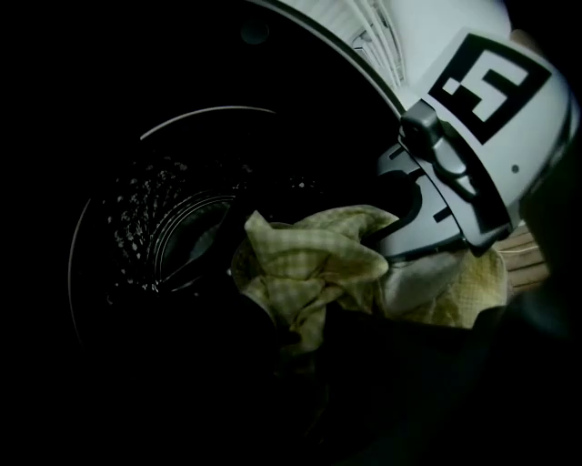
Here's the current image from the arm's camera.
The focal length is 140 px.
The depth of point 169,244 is 29.8 cm.
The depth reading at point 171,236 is 30.5 cm.
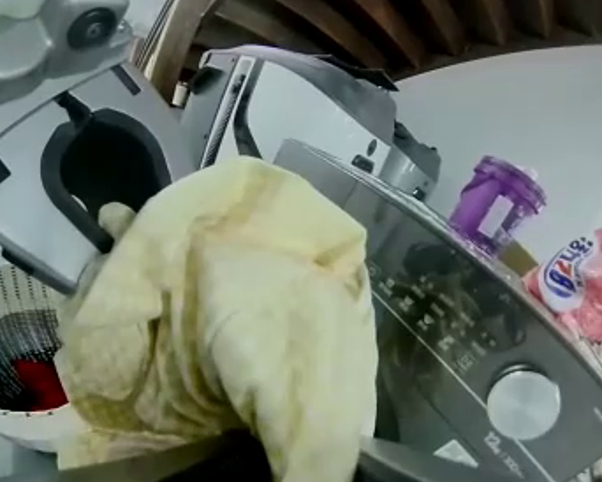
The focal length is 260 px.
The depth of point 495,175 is 47.4 cm.
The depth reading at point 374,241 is 29.0 cm.
